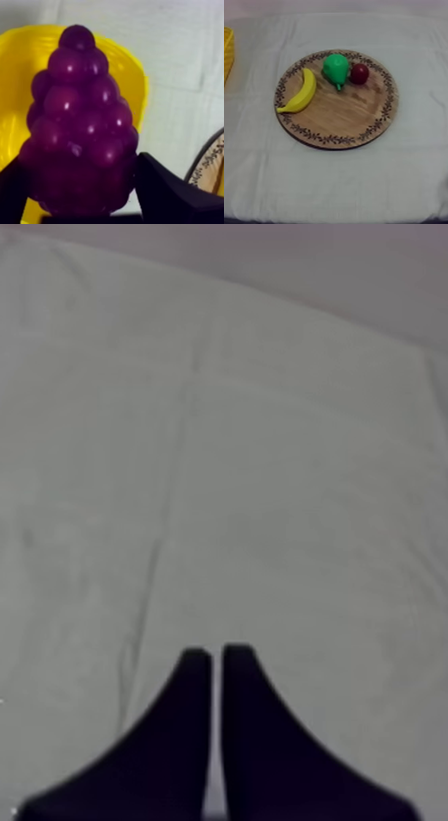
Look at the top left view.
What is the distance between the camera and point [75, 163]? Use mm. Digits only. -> 110
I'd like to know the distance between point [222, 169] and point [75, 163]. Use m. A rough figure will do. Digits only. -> 0.38
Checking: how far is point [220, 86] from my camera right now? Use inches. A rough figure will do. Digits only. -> 15
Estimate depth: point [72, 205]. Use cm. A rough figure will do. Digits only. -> 11
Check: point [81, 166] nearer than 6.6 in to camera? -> yes
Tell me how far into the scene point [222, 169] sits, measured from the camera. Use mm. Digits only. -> 395
